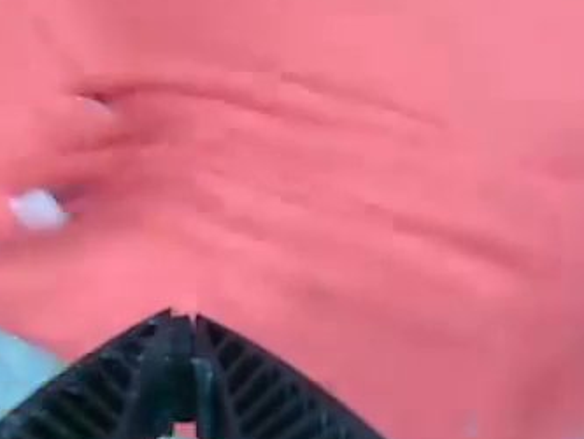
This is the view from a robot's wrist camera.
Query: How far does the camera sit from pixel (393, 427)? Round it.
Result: Somewhere near 8 inches.
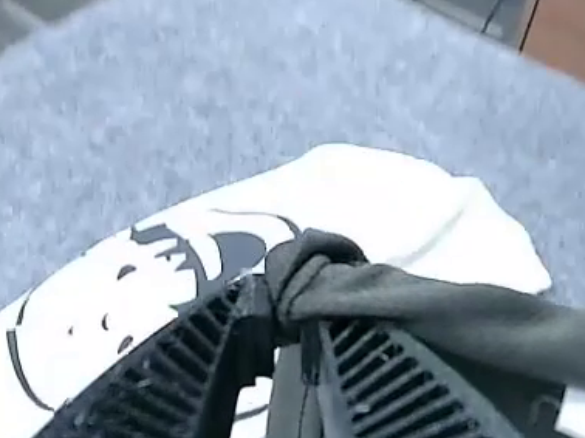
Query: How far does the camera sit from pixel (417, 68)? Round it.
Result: Somewhere near 17 inches.
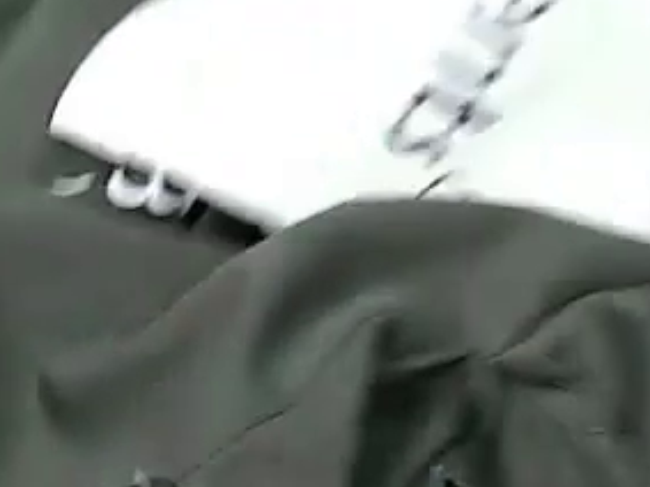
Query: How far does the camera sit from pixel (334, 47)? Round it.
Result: Somewhere near 10 inches.
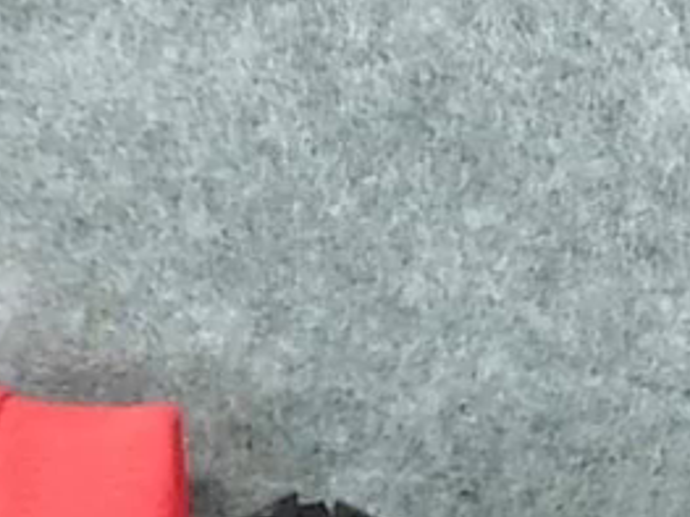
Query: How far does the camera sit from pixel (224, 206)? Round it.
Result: Somewhere near 6 inches.
